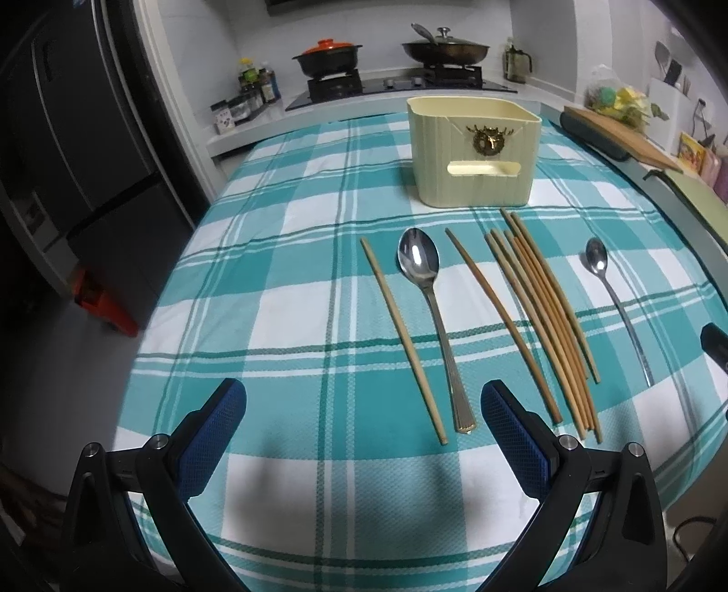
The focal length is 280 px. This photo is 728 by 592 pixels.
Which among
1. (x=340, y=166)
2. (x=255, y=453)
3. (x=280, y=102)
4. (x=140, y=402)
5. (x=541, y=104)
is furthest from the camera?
(x=280, y=102)

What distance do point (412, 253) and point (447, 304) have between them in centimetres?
6.0

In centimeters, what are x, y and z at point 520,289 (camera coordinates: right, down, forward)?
(14.9, -1.1, 23.4)

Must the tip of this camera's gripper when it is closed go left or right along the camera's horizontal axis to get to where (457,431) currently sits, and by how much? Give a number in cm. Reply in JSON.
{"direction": "right", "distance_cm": 6.6}

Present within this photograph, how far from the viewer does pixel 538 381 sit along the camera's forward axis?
179 mm

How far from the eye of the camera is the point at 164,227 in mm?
789

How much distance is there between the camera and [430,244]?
268mm

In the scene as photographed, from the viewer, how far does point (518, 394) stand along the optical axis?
0.18m

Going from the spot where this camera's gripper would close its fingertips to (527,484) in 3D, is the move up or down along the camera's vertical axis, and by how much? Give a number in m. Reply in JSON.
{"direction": "down", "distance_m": 0.022}

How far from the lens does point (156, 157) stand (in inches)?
23.11

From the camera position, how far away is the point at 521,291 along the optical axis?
0.23 m

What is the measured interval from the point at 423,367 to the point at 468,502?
0.358 feet

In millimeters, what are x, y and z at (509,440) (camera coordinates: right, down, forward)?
(51, 47, 78)

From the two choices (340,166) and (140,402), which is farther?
(340,166)

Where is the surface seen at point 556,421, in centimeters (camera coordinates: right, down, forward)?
(14.2, 8.8, 15.6)

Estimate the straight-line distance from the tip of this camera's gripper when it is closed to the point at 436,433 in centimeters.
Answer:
8.8

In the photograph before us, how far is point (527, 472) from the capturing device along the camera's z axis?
6.4 cm

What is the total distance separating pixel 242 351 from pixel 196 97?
824 millimetres

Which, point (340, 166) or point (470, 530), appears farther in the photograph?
point (340, 166)

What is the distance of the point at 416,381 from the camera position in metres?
0.20

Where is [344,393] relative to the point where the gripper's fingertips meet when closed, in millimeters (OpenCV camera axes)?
(-13, 35, 75)

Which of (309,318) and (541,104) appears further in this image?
(541,104)

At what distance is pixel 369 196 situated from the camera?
1.223 feet

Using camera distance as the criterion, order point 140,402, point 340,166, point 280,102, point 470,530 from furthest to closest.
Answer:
point 280,102, point 340,166, point 140,402, point 470,530

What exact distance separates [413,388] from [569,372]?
131 millimetres

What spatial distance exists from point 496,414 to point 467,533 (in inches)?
4.35

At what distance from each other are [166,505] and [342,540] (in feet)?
0.49
